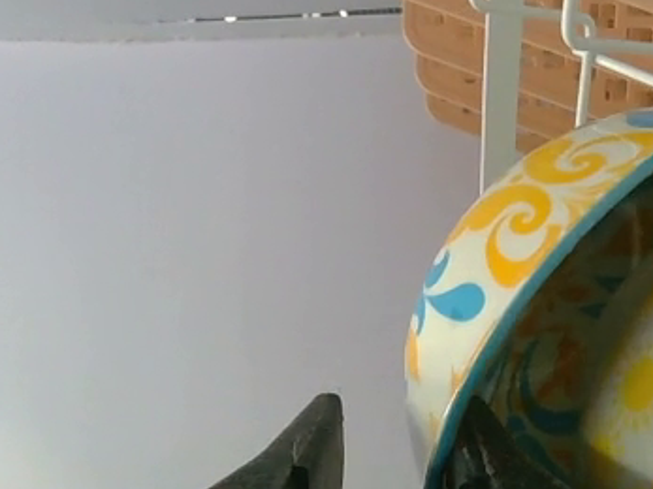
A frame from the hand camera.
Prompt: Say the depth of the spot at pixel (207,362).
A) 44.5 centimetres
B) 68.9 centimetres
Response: B) 68.9 centimetres

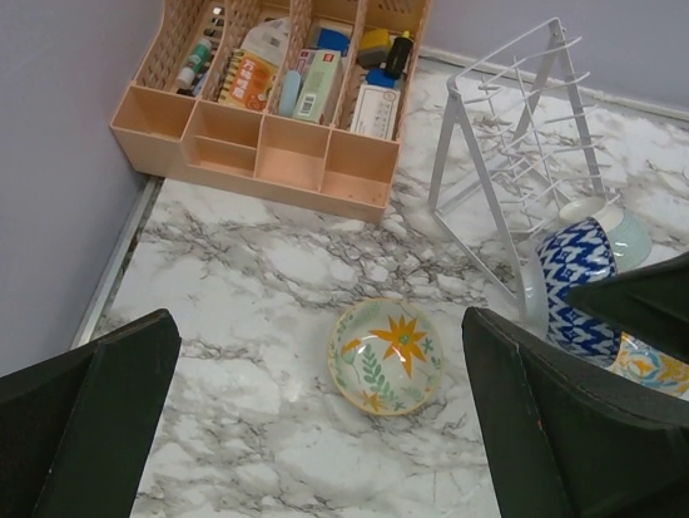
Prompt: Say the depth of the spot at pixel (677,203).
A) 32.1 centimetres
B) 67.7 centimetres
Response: B) 67.7 centimetres

